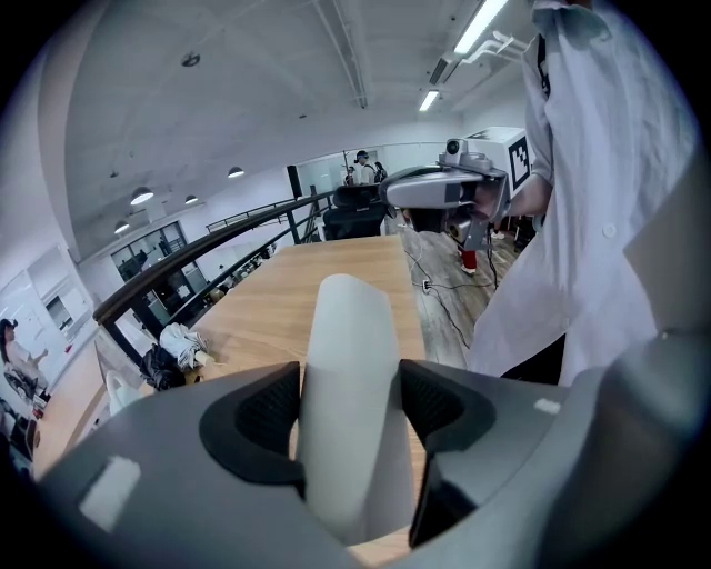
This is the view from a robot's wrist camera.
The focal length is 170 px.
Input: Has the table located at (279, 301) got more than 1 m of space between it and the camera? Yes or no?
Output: No.
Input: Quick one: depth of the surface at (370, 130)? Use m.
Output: 4.28
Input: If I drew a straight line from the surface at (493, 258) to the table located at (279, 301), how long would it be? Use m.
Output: 2.76
